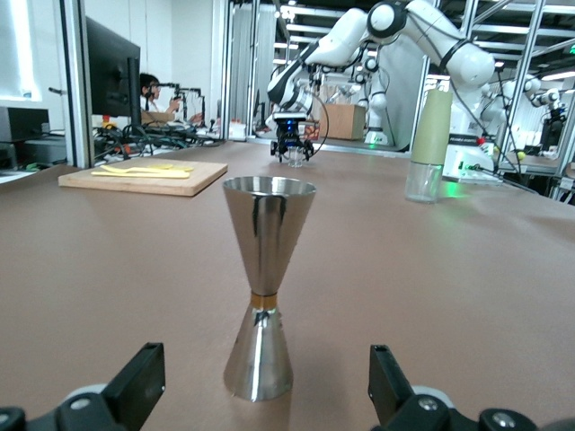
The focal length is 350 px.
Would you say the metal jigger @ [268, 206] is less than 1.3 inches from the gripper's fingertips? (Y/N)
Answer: N
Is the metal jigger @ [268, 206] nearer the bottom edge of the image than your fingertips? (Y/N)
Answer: N
